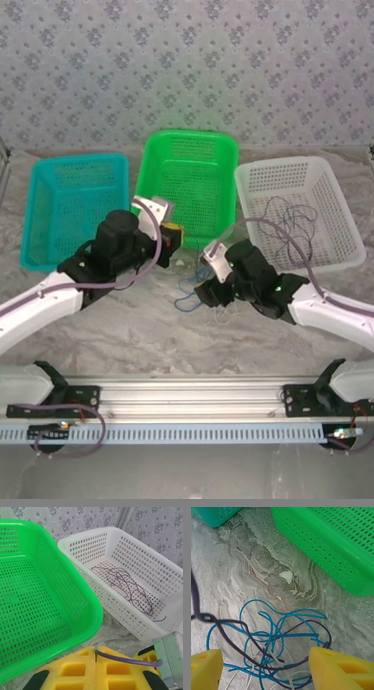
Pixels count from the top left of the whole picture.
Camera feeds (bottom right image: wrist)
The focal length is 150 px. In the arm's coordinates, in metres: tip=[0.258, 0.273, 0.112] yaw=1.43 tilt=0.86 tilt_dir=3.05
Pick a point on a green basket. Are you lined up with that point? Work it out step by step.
Green basket: pixel (340, 545)
Going straight down, the gripper lands at: (270, 659)
Gap right in the image ≈ 0.063 m
Gap up in the image ≈ 0.081 m
Image right, in the arm's axes = (cos(yaw), sin(yaw)) = (cos(1.43), sin(1.43)) = (0.140, 0.990)
Image up, in the arm's axes = (-sin(yaw), cos(yaw)) = (-0.990, 0.140)
Move = gap right × image right + gap up × image up = 0.063 × (0.140, 0.990) + 0.081 × (-0.990, 0.140) = (-0.071, 0.074) m
Goal = tip + move = (0.258, 0.273) + (-0.071, 0.074) = (0.187, 0.347) m
Length of the move = √((-0.071)² + 0.074²) = 0.103 m
Lined up (within 0.02 m)? 0.103 ≥ 0.02, so no
